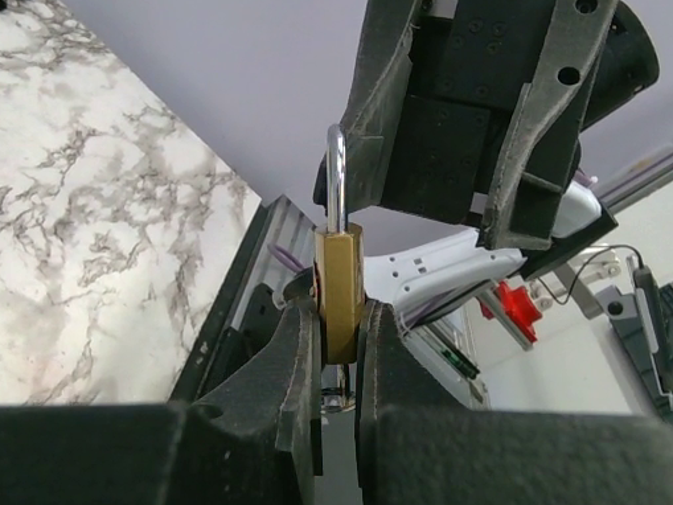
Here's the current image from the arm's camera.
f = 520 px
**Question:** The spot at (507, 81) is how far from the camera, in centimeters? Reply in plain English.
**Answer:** Along the camera's viewing axis, the spot at (507, 81) is 20.2 centimeters out.

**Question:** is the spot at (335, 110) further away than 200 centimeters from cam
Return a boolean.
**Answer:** False

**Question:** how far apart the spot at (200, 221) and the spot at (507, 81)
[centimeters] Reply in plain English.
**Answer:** Measured in 3D, the distance from the spot at (200, 221) to the spot at (507, 81) is 48.2 centimeters.

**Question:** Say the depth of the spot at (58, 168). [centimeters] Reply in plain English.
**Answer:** The distance from the camera to the spot at (58, 168) is 50.1 centimeters.

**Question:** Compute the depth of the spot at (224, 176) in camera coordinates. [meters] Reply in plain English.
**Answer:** From where the picture was taken, the spot at (224, 176) is about 0.722 meters away.

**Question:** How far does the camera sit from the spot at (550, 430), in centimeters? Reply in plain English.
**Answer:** In camera coordinates, the spot at (550, 430) has a depth of 3.2 centimeters.

